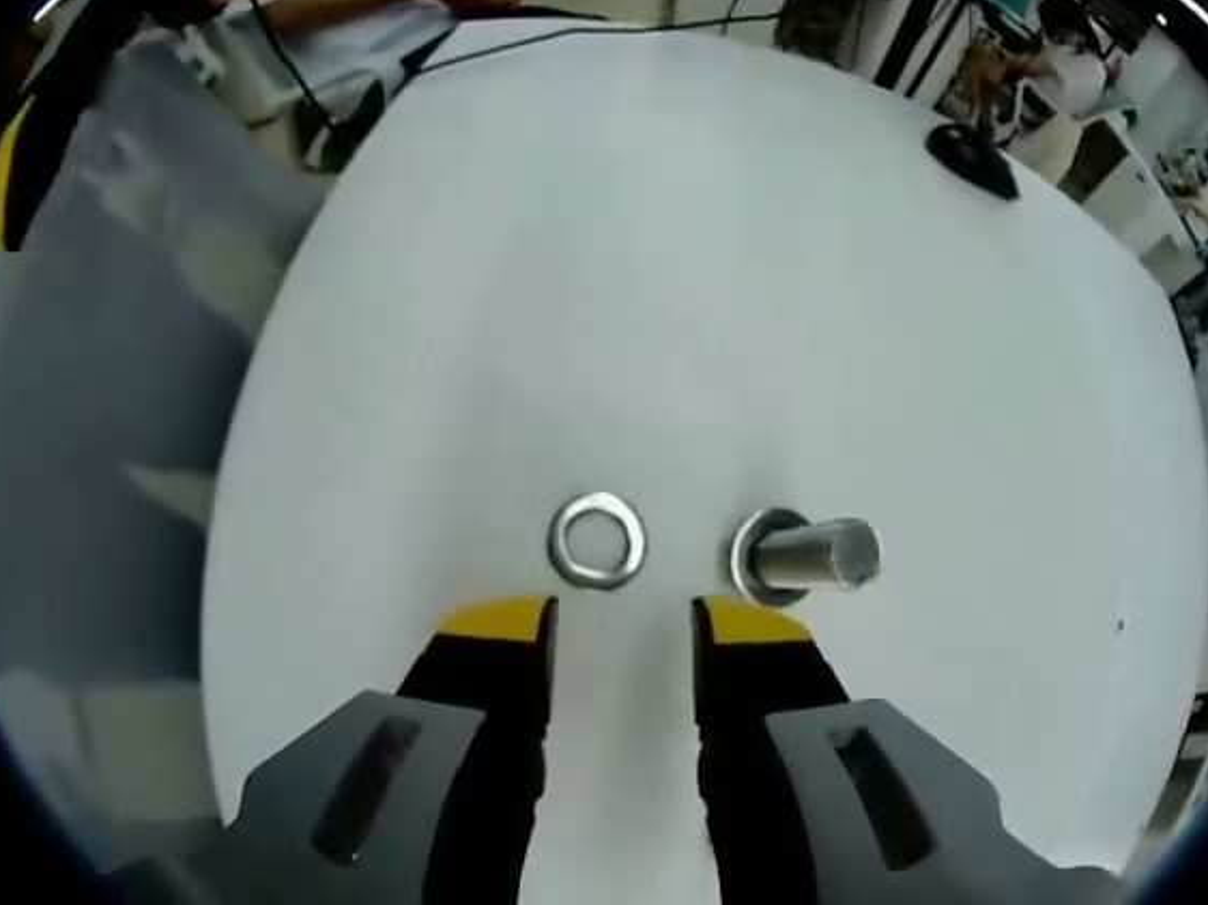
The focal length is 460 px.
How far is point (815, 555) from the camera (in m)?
0.103
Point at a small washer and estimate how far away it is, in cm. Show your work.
Pixel: (609, 506)
Edges: (549, 541), (645, 541)
Size in the image = 645 - 549 = 96 px
Physical size ≈ 3.4 cm
Depth = focal length · physical size / size in the image = 460 · 3.4 / 96 = 16.3 cm
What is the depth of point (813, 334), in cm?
19.3
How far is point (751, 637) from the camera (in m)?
0.082
